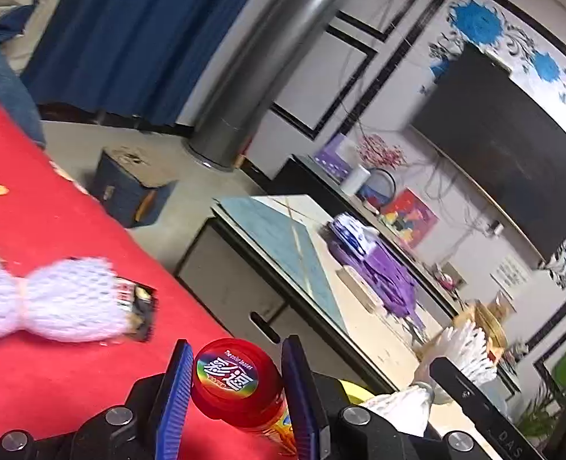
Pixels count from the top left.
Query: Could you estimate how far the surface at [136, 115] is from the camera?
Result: 202.8 centimetres
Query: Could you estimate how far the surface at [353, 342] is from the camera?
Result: 77.4 centimetres
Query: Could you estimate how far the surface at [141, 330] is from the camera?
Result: 24.5 centimetres
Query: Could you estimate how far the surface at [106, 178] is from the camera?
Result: 119.8 centimetres
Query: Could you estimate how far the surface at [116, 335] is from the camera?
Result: 23.0 centimetres
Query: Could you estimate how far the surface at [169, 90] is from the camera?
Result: 200.7 centimetres
